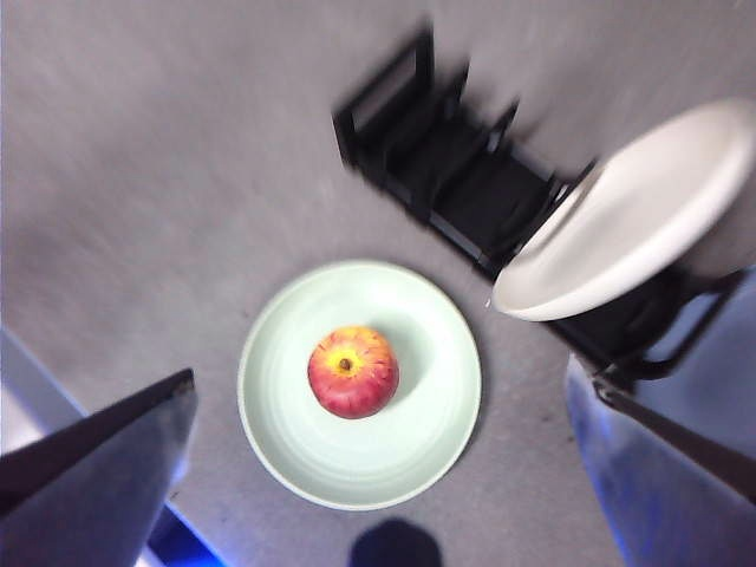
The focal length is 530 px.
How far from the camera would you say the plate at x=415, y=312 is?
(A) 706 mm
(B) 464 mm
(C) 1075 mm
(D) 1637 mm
(B) 464 mm
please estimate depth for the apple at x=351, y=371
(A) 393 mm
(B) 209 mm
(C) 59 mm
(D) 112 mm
(A) 393 mm
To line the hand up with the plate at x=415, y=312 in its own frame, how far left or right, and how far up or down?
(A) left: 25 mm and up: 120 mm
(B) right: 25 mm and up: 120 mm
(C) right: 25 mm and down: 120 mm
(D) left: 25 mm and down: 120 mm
(C) right: 25 mm and down: 120 mm
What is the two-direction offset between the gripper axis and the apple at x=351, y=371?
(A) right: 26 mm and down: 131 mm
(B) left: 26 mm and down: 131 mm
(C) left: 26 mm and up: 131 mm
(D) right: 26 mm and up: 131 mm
(B) left: 26 mm and down: 131 mm
